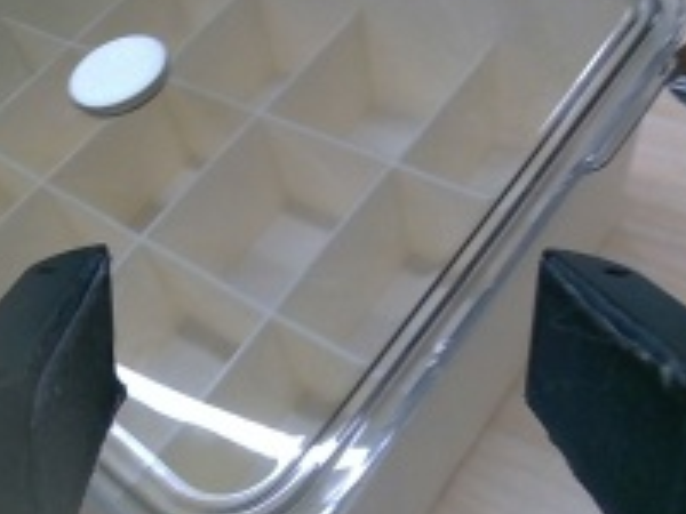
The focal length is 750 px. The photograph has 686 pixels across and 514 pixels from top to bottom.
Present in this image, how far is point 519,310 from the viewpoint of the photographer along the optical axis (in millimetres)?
206

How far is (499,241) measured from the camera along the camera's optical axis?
0.573 feet

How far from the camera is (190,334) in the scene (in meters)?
0.267

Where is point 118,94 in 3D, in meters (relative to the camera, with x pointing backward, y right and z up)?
(-0.234, -0.073, 0.053)

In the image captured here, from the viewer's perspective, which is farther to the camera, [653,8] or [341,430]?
[653,8]

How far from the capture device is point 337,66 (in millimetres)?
293

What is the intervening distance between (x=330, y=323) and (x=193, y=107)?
0.106m

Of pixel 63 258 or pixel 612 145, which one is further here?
pixel 612 145

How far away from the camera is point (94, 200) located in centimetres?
28.7

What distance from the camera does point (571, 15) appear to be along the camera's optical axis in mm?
238

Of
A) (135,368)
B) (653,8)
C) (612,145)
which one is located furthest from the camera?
(135,368)

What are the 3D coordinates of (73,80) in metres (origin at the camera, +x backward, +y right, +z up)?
(-0.243, -0.091, 0.060)

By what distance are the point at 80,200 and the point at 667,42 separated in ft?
0.611

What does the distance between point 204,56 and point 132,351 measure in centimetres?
12.7

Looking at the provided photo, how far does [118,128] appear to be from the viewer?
28.2 cm

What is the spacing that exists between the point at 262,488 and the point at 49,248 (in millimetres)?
164

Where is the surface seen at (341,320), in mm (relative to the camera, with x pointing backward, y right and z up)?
(-248, -1, -21)

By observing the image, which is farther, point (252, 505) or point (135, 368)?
point (135, 368)

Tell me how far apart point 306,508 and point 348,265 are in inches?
4.15

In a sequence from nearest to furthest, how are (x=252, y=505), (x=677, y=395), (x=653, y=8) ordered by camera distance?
1. (x=677, y=395)
2. (x=252, y=505)
3. (x=653, y=8)

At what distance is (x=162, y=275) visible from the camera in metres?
0.246

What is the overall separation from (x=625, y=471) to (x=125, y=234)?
0.626 feet

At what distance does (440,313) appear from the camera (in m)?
0.166
